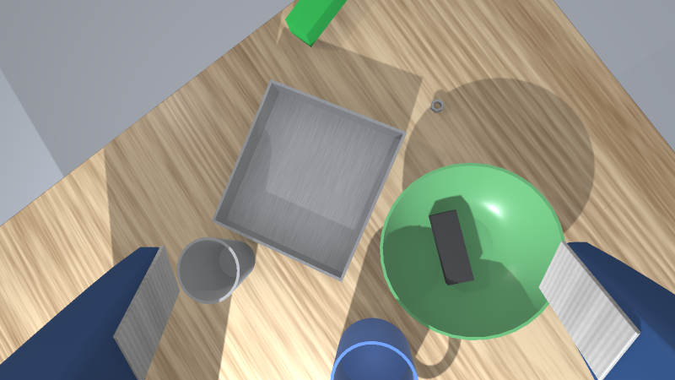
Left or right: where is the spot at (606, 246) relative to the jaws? right
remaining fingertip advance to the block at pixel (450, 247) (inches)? 8.8 in
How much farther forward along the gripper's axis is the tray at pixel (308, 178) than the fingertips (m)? 0.306 m
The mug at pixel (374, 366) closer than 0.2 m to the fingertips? no
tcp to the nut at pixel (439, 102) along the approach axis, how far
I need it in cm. 33.7 cm
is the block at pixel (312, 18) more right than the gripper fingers no
